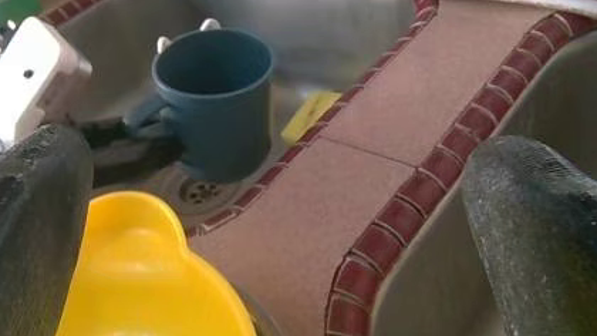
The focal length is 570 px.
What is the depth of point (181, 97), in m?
0.36
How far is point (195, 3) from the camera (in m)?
0.66
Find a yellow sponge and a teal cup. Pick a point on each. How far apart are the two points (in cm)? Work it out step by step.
Yellow sponge: pixel (310, 106), depth ~ 57.7 cm
Teal cup: pixel (209, 101), depth ~ 36.2 cm
Difference across the image ~ 9.6 cm
Depth difference = 57.7 - 36.2 = 21.5 cm
Straight-line distance = sqrt(difference across the image**2 + depth difference**2) = sqrt(9.6**2 + 21.5**2) = 23.5 cm
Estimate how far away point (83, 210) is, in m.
0.10
